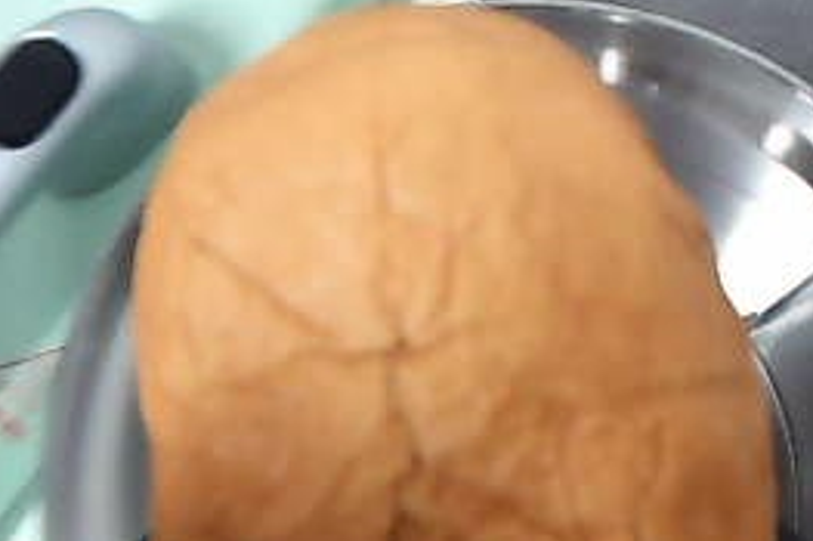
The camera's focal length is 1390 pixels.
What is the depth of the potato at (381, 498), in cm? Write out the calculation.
Real size ≈ 4.7 cm
Edges: (149, 507), (777, 484)
Size in the image = sqrt((777 - 149)^2 + (507 - 484)^2) = 628 px
Depth = focal length * real size / size in the image = 1390 * 4.7 / 628 = 10.4 cm
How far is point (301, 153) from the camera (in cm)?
10.2
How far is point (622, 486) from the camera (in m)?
0.097
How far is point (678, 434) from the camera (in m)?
0.099
